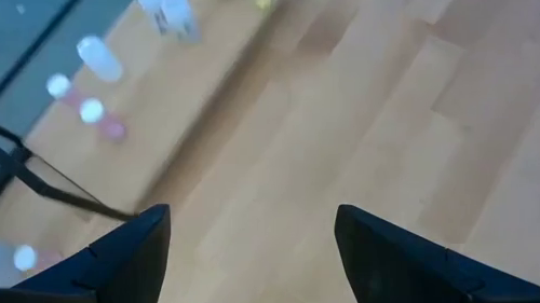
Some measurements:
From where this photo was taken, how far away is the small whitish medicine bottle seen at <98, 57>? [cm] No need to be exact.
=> 43cm.
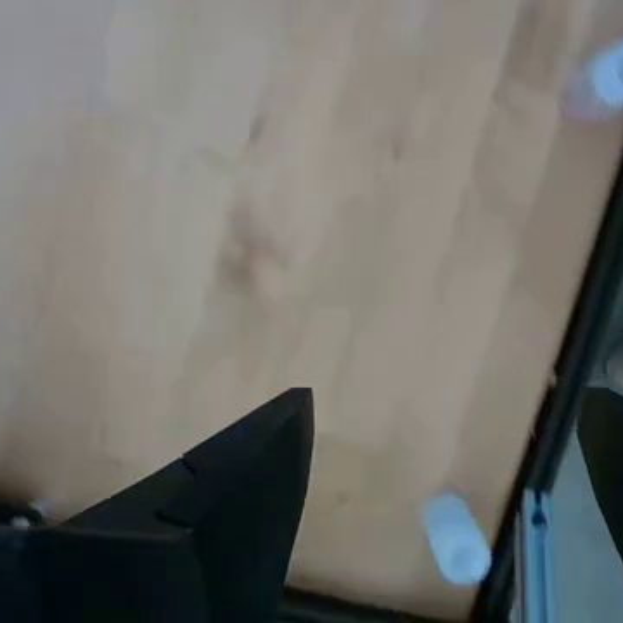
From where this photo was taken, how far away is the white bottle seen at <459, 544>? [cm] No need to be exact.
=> 33cm.
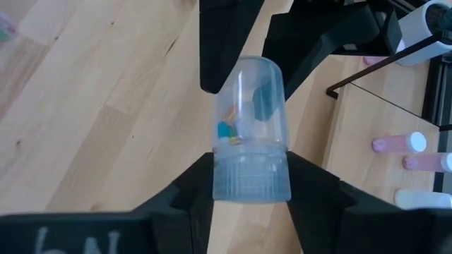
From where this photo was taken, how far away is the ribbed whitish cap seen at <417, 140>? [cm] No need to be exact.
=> 29cm.
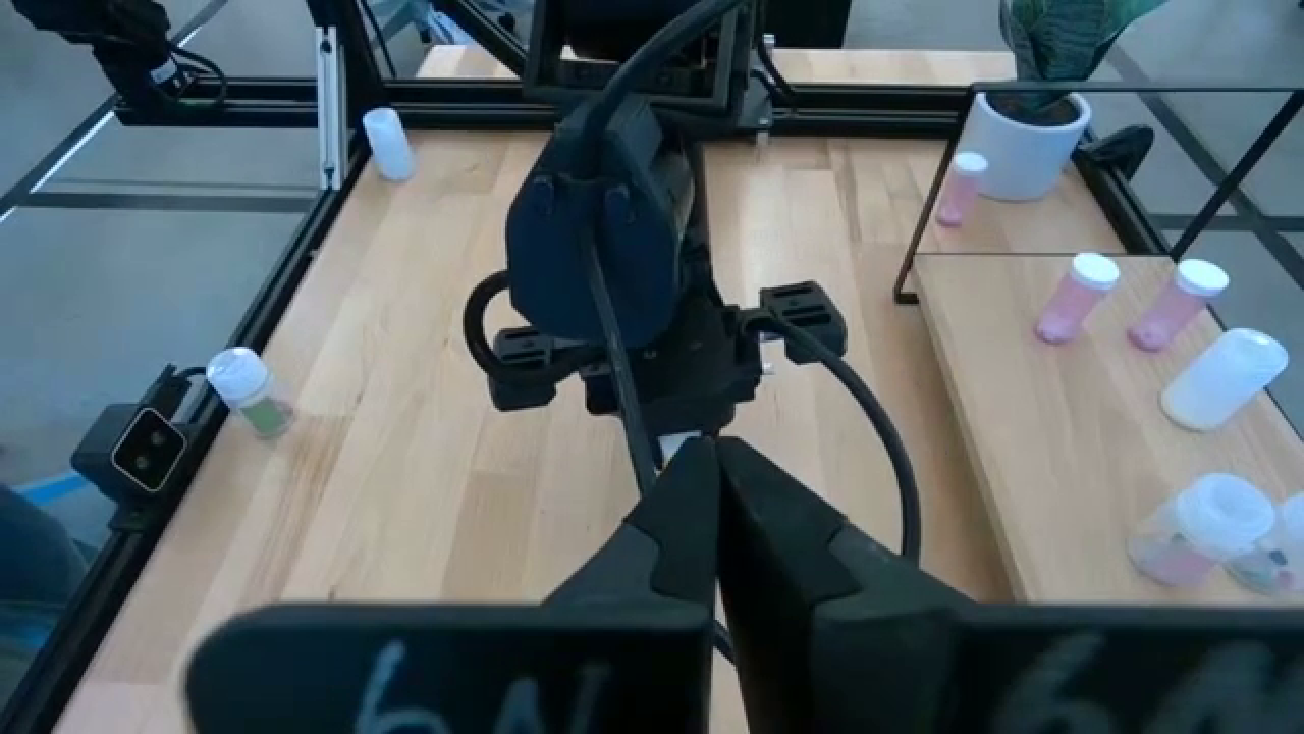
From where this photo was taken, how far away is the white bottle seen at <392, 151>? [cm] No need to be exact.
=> 64cm.
